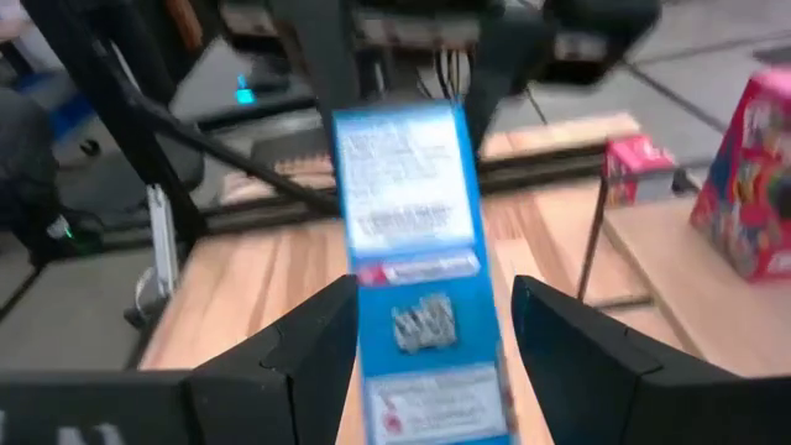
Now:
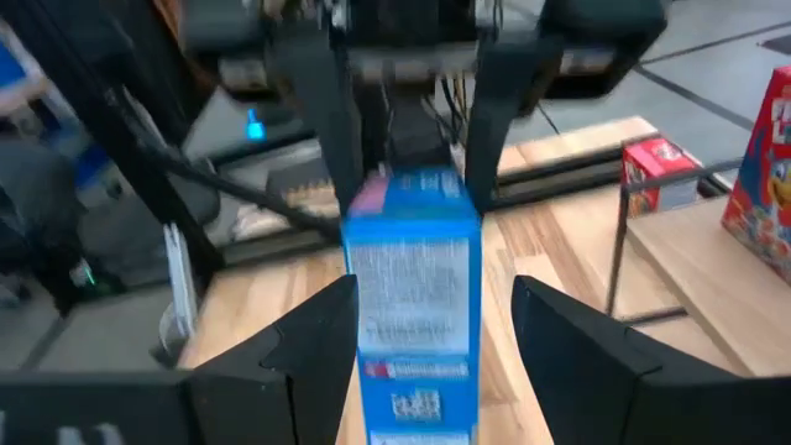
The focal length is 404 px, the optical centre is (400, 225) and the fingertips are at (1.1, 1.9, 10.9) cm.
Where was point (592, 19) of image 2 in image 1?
[591, 7]
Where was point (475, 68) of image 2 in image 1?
[473, 42]
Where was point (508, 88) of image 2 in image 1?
[505, 62]
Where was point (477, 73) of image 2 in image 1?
[476, 46]
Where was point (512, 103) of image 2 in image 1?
[506, 77]
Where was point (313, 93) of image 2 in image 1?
[317, 45]
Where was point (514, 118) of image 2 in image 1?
[506, 96]
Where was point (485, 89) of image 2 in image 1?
[483, 61]
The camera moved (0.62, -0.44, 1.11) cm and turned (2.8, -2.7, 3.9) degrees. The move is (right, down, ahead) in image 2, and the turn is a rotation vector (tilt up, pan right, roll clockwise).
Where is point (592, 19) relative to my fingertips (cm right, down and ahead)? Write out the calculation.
Match in image 1: (591, 7)
Lens distortion: small
Corrected for the turn = (591, 7) rotated by (-2.8, 2.7, -3.9) degrees = (595, 14)
Shift in y = 14 - 19 = -5 px, too small to triangulate
Depth by eye: about 14.8 cm
Right of the camera: about 7.1 cm
Down from the camera: about -7.7 cm
From the fingertips = (right, down, depth) - fingertips = (7.1, -7.7, 14.8) - (1.1, 1.9, 10.9) = (6.0, -9.6, 3.9) cm
If I closed now, would that point be between the fingertips? no
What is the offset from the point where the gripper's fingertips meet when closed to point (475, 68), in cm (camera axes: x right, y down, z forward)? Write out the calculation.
Match in image 1: (473, 42)
Lens distortion: small
Corrected for the turn = (473, 42) rotated by (-2.8, 2.7, -3.9) degrees = (479, 59)
Shift in y = 59 - 68 = -9 px, too small to triangulate
Depth by eye: about 17.2 cm
Right of the camera = (x - centre x) * depth / focal length = (475 - 400) * 17.2 / 404 = 3.2 cm
Down from the camera = (y - centre y) * depth / focal length = (68 - 225) * 17.2 / 404 = -6.7 cm
From the fingertips = (right, down, depth) - fingertips = (3.2, -6.7, 17.2) - (1.1, 1.9, 10.9) = (2.1, -8.6, 6.3) cm
If I closed now, would that point be between the fingertips? no
